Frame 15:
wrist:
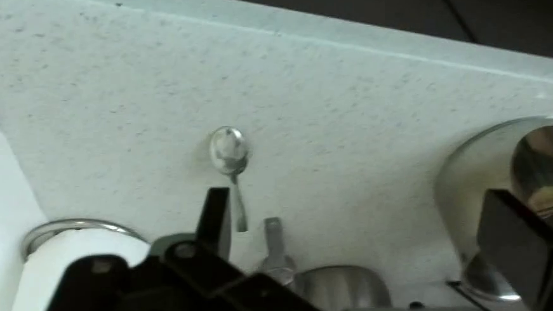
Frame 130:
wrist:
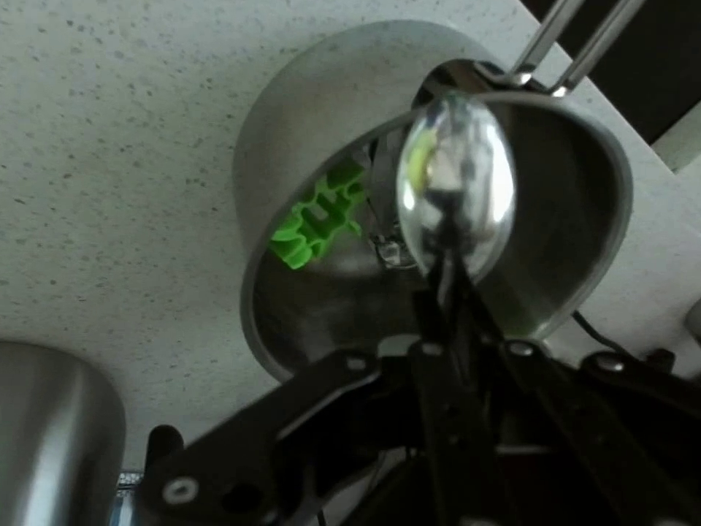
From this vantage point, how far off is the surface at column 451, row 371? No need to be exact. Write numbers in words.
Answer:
Twelve centimetres.
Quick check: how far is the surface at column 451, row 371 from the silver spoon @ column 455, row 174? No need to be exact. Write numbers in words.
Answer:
Six centimetres.
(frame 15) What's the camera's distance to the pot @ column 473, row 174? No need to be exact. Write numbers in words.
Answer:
Forty-one centimetres.
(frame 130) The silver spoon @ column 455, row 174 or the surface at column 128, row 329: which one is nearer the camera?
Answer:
The silver spoon @ column 455, row 174.
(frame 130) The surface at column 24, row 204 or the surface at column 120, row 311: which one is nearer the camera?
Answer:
The surface at column 24, row 204.
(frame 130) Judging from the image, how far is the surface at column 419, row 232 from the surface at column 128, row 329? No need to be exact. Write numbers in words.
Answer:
Twenty-five centimetres.
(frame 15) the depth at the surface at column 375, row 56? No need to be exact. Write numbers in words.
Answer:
Thirty-five centimetres.
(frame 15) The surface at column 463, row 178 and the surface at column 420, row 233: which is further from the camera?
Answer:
The surface at column 420, row 233.
